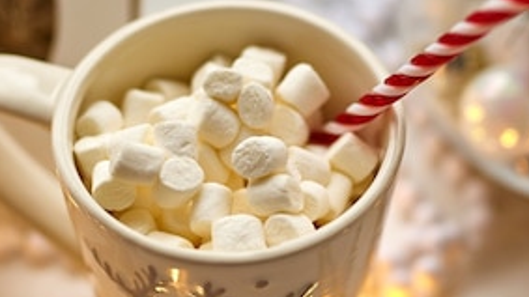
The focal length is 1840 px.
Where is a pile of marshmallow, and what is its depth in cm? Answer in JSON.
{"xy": [221, 154], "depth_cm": 49.0}
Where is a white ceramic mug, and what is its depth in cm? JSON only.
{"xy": [161, 288], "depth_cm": 47.0}
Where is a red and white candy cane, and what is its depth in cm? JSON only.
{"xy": [483, 27], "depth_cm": 46.8}
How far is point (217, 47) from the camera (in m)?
0.52
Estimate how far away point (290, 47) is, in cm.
51.6
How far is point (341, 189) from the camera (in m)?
0.49
